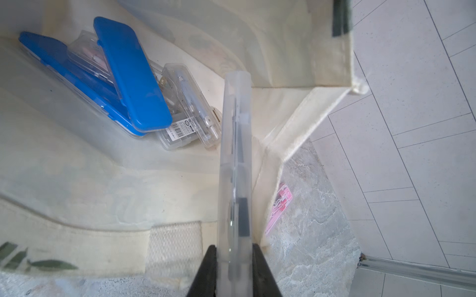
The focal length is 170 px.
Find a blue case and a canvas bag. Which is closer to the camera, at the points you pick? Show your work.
Blue case: pixel (139, 93), depth ≈ 21.9 cm
Canvas bag: pixel (91, 192), depth ≈ 14.9 cm
Comparison: 14.9 < 21.9
Closer to the camera: canvas bag
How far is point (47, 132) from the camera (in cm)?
15.5
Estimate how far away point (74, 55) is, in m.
0.215
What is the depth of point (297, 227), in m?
0.444
